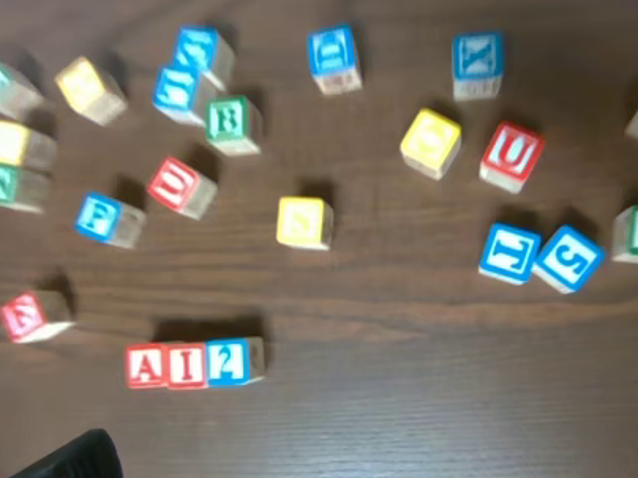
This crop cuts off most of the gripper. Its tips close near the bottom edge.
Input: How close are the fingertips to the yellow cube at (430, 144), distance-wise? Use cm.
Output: 26.6 cm
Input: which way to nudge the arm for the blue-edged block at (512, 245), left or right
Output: Right
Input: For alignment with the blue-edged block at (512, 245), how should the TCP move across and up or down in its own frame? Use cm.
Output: 8.9 cm to the right, 4.3 cm down
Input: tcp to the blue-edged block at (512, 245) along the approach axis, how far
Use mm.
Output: 222 mm
